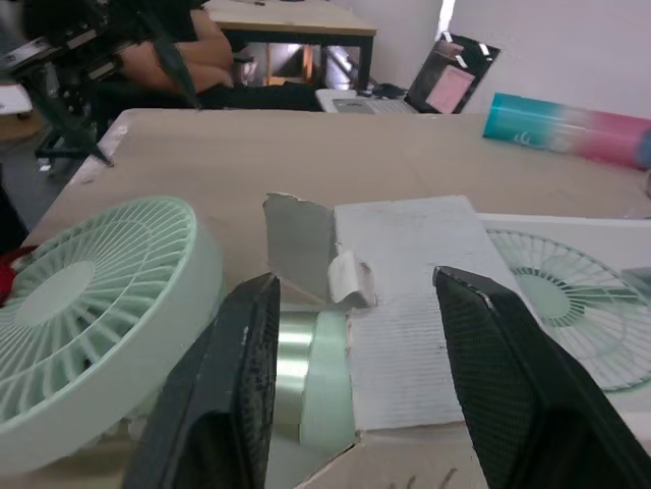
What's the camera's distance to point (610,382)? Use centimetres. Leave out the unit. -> 14.6
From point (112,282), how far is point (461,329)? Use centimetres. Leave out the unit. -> 15.2
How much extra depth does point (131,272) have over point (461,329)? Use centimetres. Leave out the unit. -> 9.2
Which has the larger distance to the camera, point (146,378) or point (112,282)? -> point (112,282)
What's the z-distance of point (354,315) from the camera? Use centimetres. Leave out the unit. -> 16.5
